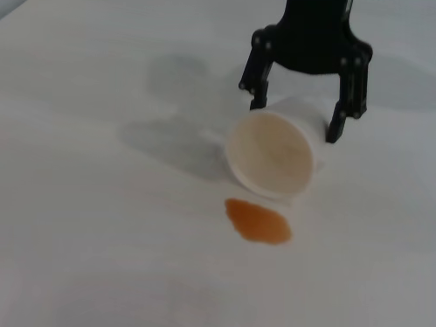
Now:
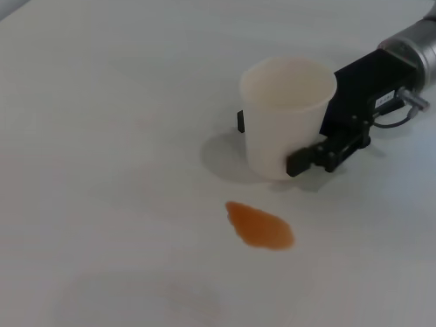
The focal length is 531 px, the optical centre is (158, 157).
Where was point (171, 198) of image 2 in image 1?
[170, 195]
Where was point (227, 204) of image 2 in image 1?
[227, 201]
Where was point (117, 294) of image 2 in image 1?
[118, 289]
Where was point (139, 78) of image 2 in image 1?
[137, 76]
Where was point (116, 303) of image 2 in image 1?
[118, 299]
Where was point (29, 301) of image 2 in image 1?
[32, 297]
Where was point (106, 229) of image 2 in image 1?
[106, 226]
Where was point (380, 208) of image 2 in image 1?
[376, 202]
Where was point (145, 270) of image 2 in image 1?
[145, 266]
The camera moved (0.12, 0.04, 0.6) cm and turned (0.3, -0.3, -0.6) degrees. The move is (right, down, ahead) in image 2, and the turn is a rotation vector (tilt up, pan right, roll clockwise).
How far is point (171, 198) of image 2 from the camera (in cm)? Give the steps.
In image 1: (170, 195)
Lens distortion: small
Corrected for the turn = (170, 195) rotated by (-0.3, 0.3, 0.6) degrees = (172, 198)
Disparity in x = 172 - 171 = 1 px, too small to triangulate
Estimated depth: about 41.1 cm
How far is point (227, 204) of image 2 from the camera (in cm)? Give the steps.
In image 1: (227, 201)
Lens distortion: small
Corrected for the turn = (227, 201) rotated by (-0.3, 0.3, 0.6) degrees = (229, 205)
Disparity in x = 229 - 227 = 2 px, too small to triangulate
Estimated depth: about 41.2 cm
